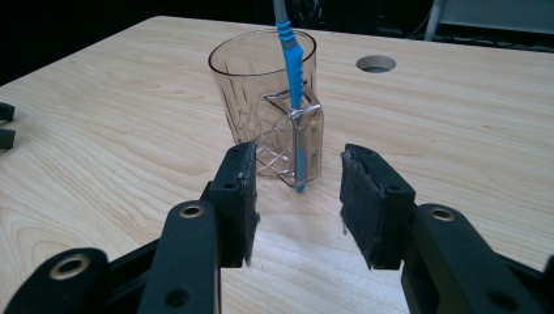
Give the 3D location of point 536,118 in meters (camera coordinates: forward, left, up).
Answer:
(0.258, -0.238, 0.035)

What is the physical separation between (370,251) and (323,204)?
0.139m

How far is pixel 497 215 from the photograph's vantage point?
195mm

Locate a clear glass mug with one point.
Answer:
[264, 111]

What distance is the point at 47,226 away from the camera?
0.241 m

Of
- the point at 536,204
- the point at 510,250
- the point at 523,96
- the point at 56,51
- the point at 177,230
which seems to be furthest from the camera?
the point at 56,51

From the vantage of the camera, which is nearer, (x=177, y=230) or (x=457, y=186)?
(x=177, y=230)

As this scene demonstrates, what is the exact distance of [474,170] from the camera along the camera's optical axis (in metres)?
0.224

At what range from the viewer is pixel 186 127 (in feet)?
1.051

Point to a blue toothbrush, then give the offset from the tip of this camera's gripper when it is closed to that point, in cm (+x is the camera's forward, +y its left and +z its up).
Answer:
(293, 66), offset (4.9, -0.1, 5.8)

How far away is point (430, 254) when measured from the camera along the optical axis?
61 millimetres

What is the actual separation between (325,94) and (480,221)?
19.9 cm

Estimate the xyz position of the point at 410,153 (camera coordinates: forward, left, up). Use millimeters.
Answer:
(246, -117, 3)

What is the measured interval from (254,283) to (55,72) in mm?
543

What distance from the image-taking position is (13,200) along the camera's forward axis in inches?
10.66

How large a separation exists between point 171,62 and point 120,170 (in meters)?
0.247

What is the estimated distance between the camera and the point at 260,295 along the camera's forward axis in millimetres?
177

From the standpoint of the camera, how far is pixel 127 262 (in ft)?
0.209

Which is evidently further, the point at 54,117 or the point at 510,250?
the point at 54,117
